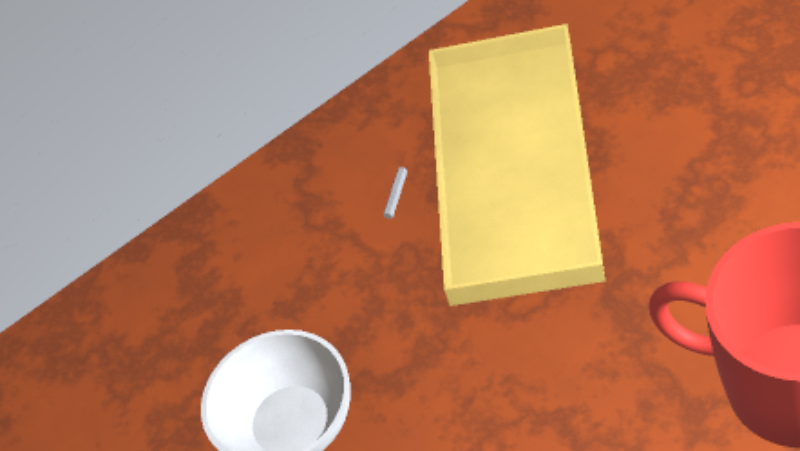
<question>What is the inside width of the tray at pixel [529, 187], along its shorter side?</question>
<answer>0.09 m.</answer>
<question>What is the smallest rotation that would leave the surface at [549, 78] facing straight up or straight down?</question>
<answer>0°.</answer>
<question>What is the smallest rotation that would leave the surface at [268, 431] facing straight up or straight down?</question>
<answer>0°.</answer>
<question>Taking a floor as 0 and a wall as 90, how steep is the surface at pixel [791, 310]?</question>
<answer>82°.</answer>
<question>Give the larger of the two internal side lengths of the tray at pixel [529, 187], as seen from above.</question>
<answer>0.19 m.</answer>
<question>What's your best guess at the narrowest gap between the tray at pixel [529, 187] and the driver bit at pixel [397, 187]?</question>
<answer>0.02 m.</answer>
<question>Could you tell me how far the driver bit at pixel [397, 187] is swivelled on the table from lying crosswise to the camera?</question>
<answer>75°.</answer>
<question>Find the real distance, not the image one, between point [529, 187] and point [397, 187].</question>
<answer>0.08 m.</answer>
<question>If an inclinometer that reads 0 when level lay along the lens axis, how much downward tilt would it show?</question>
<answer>51°.</answer>
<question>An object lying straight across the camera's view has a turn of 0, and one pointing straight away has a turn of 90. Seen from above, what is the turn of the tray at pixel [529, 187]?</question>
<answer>88°.</answer>
